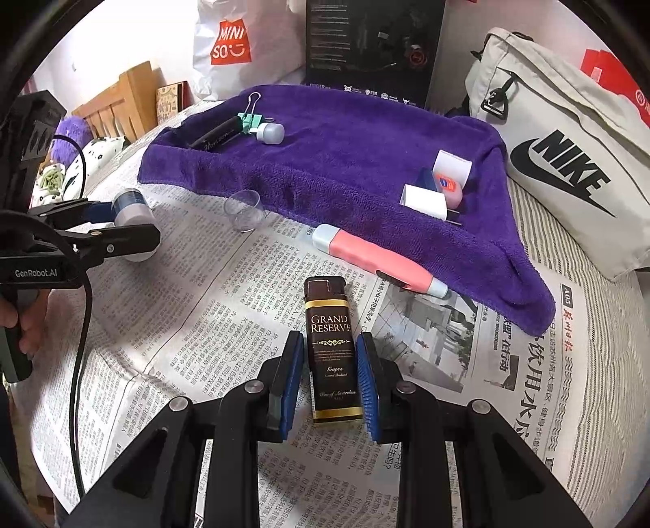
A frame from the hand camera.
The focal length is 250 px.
The estimated width of the dark brown lighter located at column 330, row 345 is 23mm.
From the camera's viewpoint, the closer of the dark brown lighter located at column 330, row 345 and the pink tin located at column 449, row 187 is the dark brown lighter.
The dark brown lighter located at column 330, row 345 and the pink tin located at column 449, row 187 sit about 145mm from each other.
The range from the camera to the purple towel located at column 345, row 162 is 211mm.
